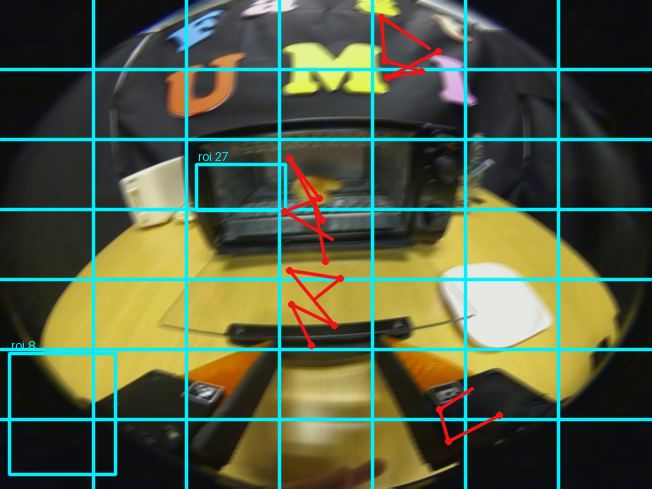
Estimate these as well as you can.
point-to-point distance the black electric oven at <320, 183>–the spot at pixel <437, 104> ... 594 millimetres.
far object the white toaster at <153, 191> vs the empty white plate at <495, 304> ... The white toaster.
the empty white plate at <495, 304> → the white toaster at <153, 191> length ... 617 millimetres.
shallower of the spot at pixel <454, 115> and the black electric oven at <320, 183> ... The black electric oven at <320, 183>.
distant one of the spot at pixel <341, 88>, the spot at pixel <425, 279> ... The spot at pixel <341, 88>.
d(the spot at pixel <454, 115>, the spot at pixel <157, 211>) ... 927 millimetres.
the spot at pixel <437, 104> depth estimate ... 498 millimetres.
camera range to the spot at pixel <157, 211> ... 373 millimetres.
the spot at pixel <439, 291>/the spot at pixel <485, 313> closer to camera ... The spot at pixel <485, 313>.
